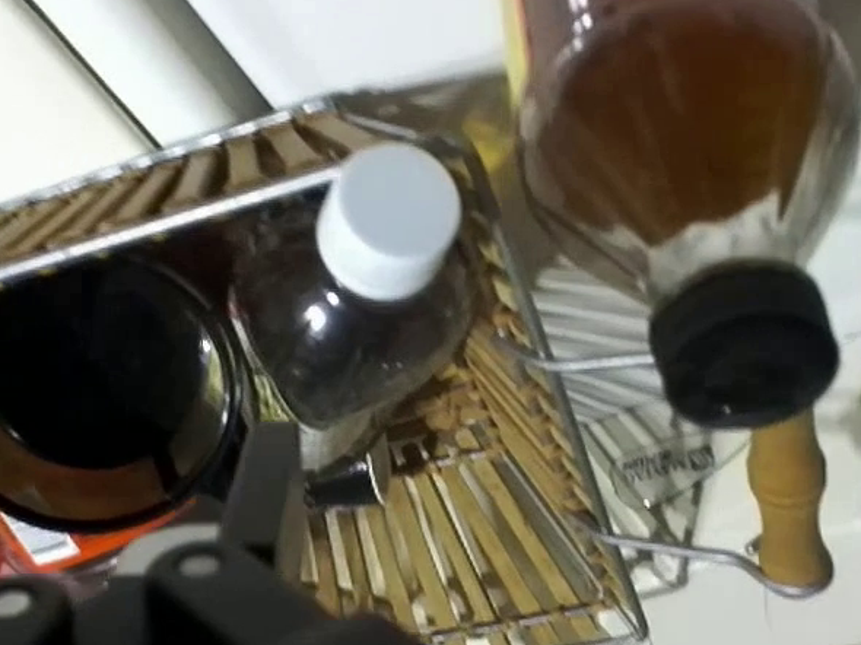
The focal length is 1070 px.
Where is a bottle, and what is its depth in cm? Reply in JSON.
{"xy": [680, 75], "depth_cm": 18.7}
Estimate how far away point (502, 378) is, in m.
0.38
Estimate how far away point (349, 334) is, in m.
0.27
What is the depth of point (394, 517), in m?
0.48
